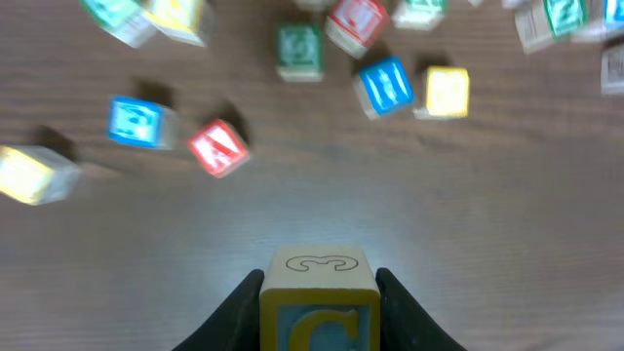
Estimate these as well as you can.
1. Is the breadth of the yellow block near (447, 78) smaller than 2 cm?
No
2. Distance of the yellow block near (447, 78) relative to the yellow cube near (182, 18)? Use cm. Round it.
19 cm
